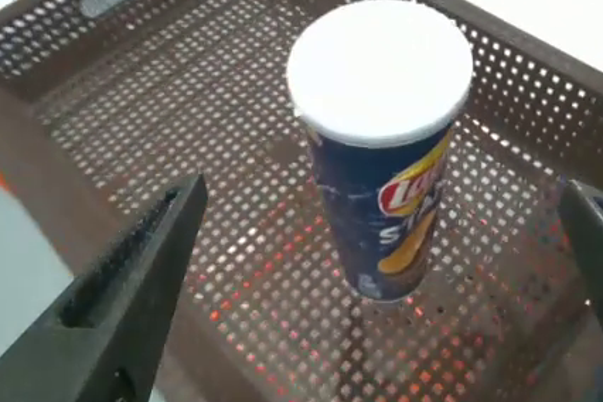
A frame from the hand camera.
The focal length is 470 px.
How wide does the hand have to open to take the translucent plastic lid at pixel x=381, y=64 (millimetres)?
Around 71 millimetres
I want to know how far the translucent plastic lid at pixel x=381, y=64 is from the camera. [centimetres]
Around 18.3 centimetres
